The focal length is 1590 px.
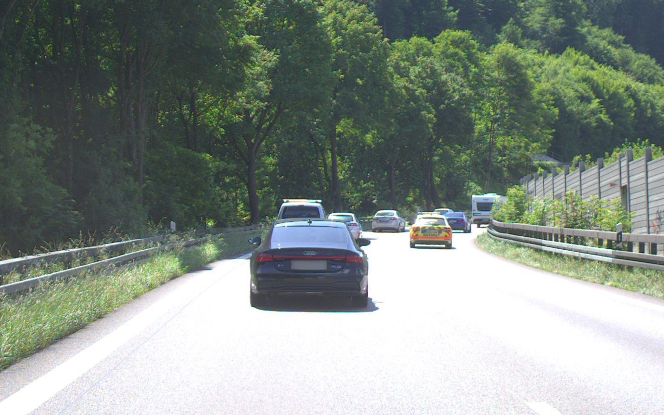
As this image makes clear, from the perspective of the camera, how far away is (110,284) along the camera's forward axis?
2258 centimetres

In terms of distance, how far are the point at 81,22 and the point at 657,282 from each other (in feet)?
101

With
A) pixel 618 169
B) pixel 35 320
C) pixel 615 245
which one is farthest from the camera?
pixel 618 169

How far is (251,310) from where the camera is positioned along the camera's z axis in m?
24.0

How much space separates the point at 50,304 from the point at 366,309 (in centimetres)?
814

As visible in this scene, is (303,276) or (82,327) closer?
(82,327)

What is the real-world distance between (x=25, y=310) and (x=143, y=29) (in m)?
44.1

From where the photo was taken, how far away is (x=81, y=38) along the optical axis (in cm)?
5749

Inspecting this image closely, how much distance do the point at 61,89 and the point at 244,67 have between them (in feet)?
39.2

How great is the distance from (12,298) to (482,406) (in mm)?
5735

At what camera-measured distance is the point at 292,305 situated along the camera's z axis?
83.5 feet

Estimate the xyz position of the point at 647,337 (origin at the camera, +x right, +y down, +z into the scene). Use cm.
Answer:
(392, 161, 1975)

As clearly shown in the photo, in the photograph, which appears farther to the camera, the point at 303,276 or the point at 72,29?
the point at 72,29

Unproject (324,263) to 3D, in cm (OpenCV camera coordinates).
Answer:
(-11, 83, 2392)

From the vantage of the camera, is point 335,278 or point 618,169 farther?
point 618,169

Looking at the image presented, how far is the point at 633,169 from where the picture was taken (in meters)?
47.6

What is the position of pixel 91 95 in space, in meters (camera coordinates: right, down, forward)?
(-10.36, -4.78, 68.52)

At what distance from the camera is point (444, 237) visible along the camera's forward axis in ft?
220

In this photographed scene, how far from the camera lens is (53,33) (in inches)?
2279

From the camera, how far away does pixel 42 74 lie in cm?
5663

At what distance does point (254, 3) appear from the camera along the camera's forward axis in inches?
2342

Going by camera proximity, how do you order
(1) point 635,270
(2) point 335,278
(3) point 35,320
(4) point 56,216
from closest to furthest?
(3) point 35,320, (2) point 335,278, (1) point 635,270, (4) point 56,216

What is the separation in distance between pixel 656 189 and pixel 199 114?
38315mm
